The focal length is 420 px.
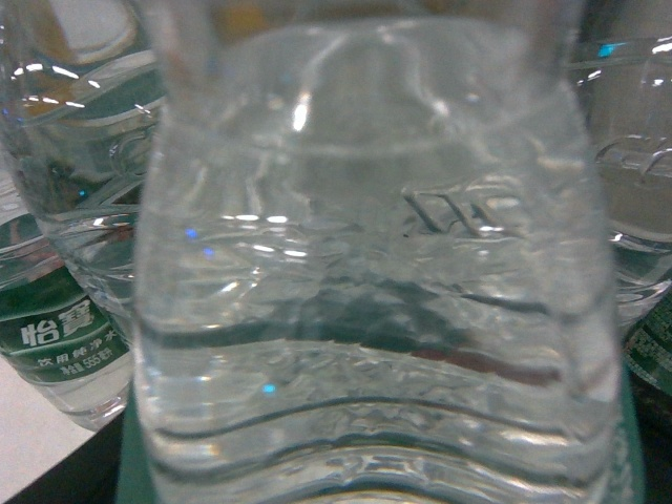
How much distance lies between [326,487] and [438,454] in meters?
0.02

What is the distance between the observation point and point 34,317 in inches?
5.74

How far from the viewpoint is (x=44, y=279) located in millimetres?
139

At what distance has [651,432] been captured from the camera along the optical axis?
0.07 metres

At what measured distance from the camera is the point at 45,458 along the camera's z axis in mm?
211

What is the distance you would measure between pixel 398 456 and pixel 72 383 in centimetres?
16.0

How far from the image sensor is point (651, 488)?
0.06m

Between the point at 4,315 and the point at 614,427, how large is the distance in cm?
17.6

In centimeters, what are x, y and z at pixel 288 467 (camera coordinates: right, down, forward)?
(-1.0, 3.5, 7.2)

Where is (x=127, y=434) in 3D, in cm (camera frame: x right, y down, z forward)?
(-3.6, 2.9, 7.0)

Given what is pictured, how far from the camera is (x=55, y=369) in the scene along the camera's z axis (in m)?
0.17

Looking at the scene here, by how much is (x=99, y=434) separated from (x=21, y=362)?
0.12 metres

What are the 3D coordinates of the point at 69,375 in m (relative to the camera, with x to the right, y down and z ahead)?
(-0.113, 0.046, 0.171)

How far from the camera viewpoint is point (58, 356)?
160 mm

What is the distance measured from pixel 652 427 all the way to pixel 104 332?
0.569ft

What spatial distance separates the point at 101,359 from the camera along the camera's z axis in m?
0.17

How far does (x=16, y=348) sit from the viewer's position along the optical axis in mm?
154
